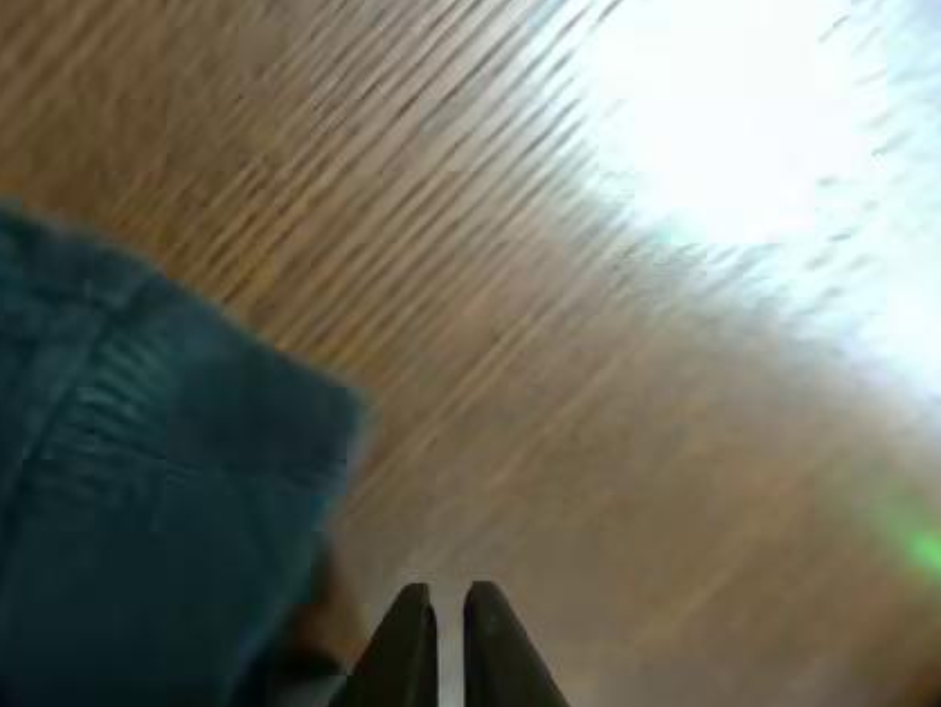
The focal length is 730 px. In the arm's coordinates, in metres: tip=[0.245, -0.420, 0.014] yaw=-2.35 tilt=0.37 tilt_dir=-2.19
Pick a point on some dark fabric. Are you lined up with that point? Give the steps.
Dark fabric: at (41, 462)
Spot straight below the gripper: (400, 525)
Gap right in the picture ≈ -0.047 m
Gap up in the picture ≈ 0.022 m
Picture right, in the arm's axes = (cos(yaw), sin(yaw)) = (cos(-2.35), sin(-2.35)) = (-0.703, -0.711)
Picture up, in the arm's axes = (-sin(yaw), cos(yaw)) = (0.711, -0.703)
Move = gap right * picture right + gap up * picture up = -0.047 * (-0.703, -0.711) + 0.022 * (0.711, -0.703) = (0.049, 0.018) m
New position = tip + move = (0.245, -0.420) + (0.049, 0.018) = (0.294, -0.402) m
Length of the move = sqrt(0.049^2 + 0.018^2) = 0.052 m
Lined up (within 0.02 m)? 0.052 >= 0.02, so no
